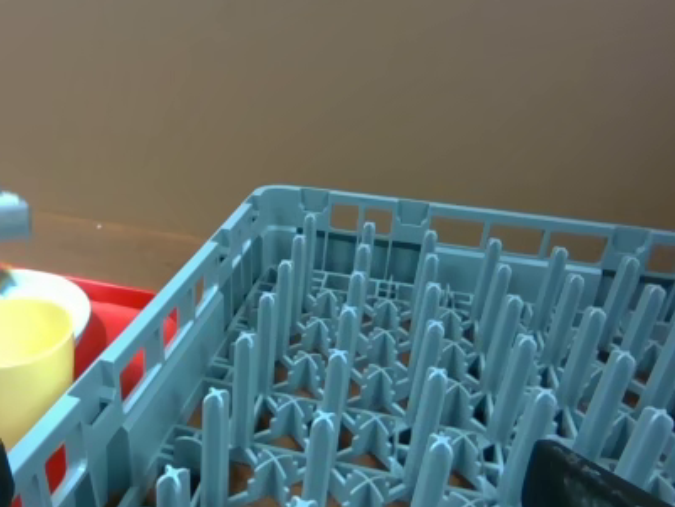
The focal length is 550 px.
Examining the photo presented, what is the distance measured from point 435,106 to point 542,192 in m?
0.140

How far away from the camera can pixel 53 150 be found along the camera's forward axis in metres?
0.641

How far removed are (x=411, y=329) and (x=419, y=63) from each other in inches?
10.49

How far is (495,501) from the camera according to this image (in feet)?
1.040

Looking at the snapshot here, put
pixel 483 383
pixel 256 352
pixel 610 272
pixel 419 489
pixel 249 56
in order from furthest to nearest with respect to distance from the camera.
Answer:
1. pixel 249 56
2. pixel 610 272
3. pixel 483 383
4. pixel 256 352
5. pixel 419 489

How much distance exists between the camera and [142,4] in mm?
567

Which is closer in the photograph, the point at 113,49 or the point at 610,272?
the point at 610,272

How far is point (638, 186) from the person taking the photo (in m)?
0.572

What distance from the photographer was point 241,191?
2.055 ft

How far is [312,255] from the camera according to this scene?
51.6 cm

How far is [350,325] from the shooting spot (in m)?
0.405

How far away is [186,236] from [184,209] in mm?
33

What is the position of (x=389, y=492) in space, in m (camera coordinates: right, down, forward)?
(0.029, 0.136, 0.313)

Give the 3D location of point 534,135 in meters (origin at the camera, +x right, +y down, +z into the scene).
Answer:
(0.190, -0.115, 0.567)

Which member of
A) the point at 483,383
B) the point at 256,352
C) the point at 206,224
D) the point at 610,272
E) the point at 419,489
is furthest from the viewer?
the point at 206,224

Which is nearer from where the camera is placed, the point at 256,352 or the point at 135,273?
the point at 256,352

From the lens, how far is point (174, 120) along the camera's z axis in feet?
1.995

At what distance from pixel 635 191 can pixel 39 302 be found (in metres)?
0.545

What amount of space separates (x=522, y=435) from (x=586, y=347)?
12.9 centimetres

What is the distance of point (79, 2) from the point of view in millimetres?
575

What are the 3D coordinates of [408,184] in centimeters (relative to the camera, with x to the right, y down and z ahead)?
(7.3, -7.3, 60.0)

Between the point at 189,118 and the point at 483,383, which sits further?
the point at 189,118

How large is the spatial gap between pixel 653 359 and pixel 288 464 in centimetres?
31.2
